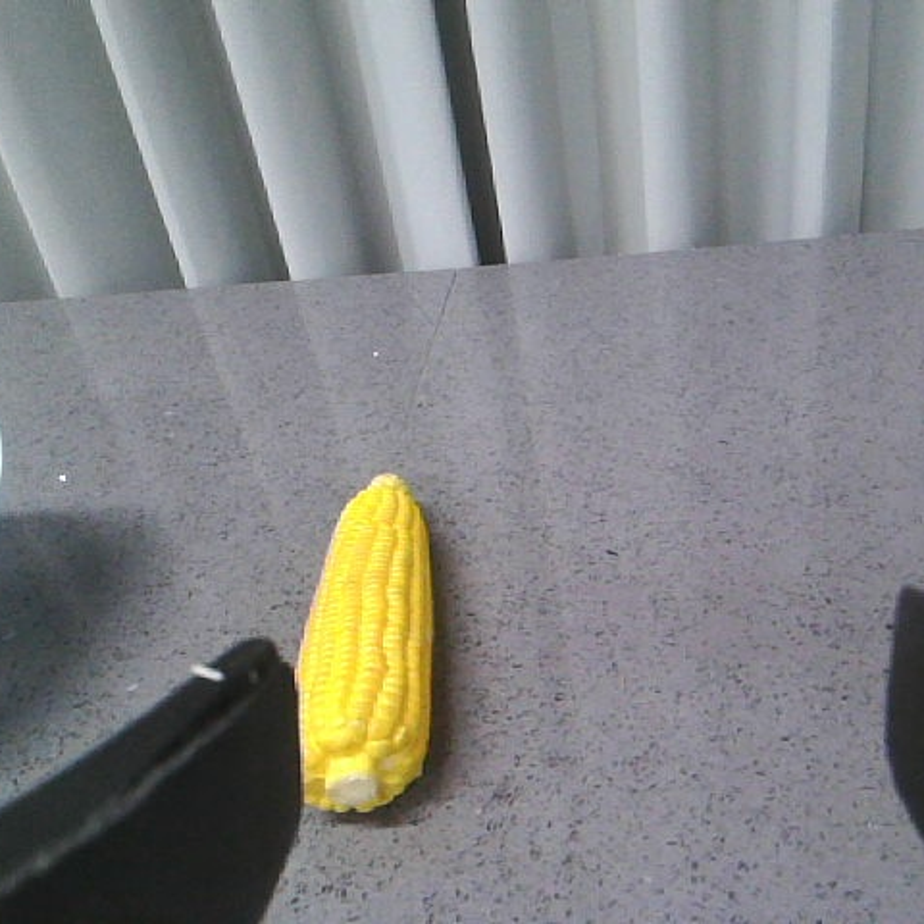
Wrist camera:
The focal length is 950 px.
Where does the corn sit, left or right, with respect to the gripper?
left

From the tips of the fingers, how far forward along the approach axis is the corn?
around 0.197 meters

